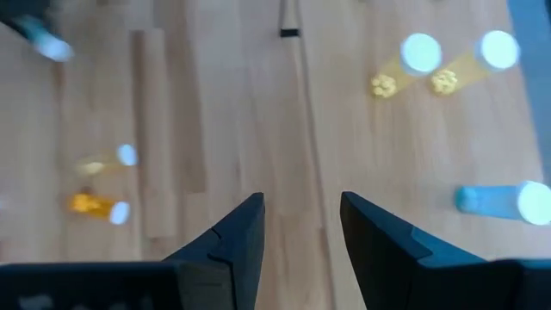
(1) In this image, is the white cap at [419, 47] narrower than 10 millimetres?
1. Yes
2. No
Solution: 2
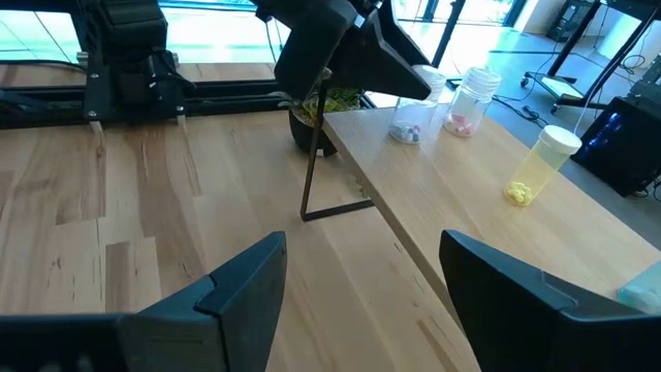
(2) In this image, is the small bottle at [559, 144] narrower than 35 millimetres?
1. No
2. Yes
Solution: 2
